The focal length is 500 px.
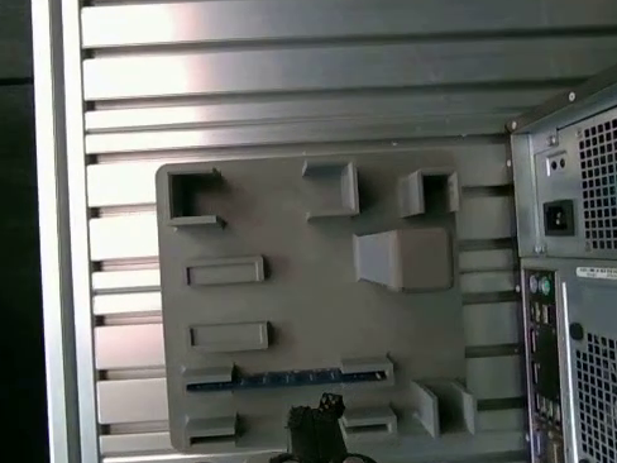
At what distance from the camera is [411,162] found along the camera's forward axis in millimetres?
375

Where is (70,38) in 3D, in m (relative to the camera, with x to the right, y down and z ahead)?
(-0.179, -0.145, 0.365)

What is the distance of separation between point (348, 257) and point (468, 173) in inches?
4.40

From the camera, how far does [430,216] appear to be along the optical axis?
1.222 feet

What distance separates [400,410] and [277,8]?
0.312 meters

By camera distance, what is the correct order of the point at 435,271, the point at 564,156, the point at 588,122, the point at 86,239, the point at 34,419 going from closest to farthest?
1. the point at 435,271
2. the point at 588,122
3. the point at 564,156
4. the point at 86,239
5. the point at 34,419

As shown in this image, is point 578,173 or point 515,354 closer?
point 578,173

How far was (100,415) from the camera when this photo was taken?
0.357 m

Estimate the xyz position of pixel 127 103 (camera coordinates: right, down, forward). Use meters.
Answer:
(-0.136, -0.096, 0.368)

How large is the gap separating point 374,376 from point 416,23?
0.860 ft

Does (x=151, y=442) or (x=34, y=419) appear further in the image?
(x=34, y=419)

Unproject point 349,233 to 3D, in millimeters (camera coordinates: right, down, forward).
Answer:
(29, 1, 367)

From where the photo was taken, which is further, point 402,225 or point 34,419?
point 34,419

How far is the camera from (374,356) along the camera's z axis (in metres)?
0.366

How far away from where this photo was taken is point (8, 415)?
1139 mm

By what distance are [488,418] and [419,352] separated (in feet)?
0.244

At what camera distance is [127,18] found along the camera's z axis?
36.9cm

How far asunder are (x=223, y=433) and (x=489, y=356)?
0.666 ft

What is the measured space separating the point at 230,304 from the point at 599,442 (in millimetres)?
242

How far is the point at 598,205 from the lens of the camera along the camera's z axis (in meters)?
0.308

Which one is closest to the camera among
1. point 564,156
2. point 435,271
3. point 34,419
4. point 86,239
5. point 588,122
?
point 435,271

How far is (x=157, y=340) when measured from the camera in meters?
0.361

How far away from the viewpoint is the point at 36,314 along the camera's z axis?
114.8 cm
